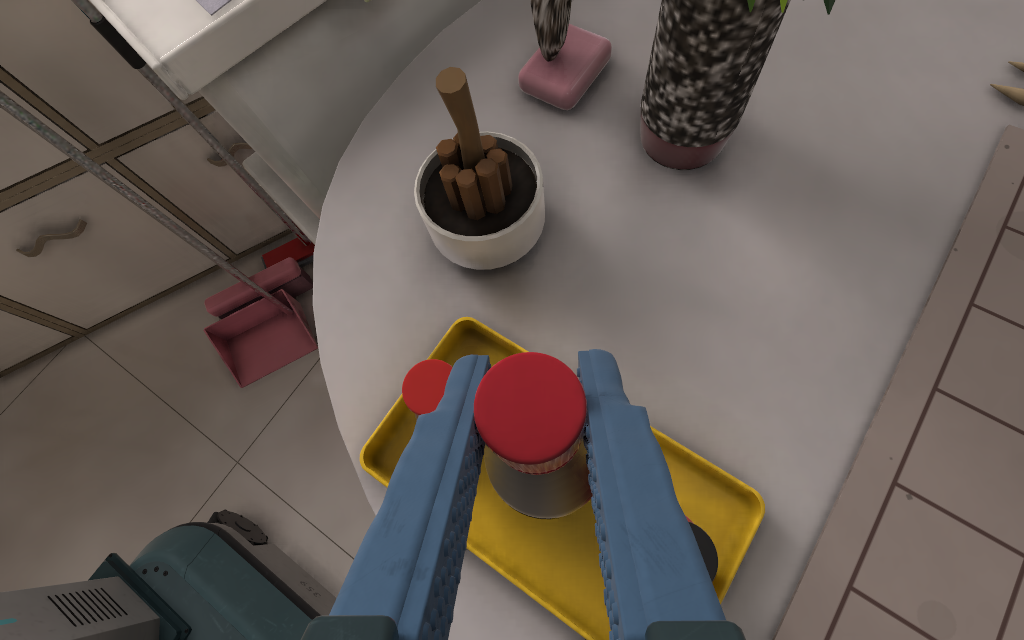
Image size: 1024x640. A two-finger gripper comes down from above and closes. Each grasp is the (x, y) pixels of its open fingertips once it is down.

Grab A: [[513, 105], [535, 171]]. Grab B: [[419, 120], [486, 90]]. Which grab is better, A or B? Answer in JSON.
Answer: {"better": "B", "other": "slips"}

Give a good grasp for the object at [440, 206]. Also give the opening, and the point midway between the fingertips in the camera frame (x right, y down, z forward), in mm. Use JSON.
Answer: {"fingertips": [[430, 129], [492, 113]], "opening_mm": 39, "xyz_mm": [-31, -121, 318]}

